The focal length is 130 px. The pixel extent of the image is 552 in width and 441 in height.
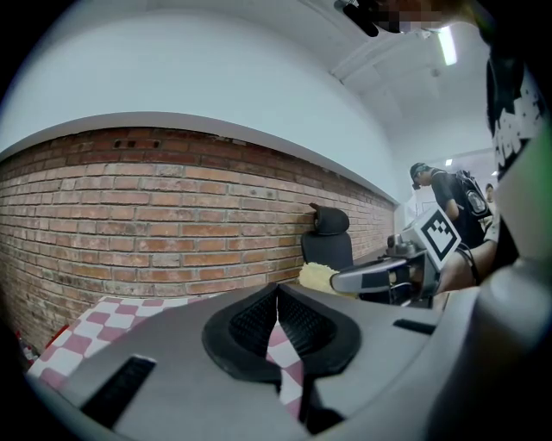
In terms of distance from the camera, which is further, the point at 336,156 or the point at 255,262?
the point at 336,156

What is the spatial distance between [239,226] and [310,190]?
48.3 cm

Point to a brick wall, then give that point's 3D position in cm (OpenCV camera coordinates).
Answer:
[172,215], at (-39.3, -1.9, 41.8)

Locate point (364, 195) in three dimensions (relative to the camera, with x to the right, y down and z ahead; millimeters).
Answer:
(927, -269, 1196)

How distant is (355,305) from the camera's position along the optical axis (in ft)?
0.210

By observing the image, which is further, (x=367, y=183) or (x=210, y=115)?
(x=367, y=183)

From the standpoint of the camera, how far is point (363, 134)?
3.385 ft

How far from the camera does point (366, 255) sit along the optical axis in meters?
1.145

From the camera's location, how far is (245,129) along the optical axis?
453mm

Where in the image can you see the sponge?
[315, 276]

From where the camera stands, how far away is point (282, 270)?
2.125 ft

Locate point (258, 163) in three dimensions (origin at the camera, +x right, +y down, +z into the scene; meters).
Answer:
(-0.086, -0.286, 0.611)

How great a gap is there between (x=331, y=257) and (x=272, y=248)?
12.09 inches

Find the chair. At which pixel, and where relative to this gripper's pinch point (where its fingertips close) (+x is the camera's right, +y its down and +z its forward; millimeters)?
(328,238), offset (265, 38, 538)

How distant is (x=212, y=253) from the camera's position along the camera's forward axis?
1.601 feet

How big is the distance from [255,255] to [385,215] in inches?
77.61

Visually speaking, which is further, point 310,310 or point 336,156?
point 336,156

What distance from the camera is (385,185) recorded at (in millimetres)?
1277

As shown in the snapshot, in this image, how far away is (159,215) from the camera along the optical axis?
15.54 inches

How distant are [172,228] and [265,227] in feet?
1.283
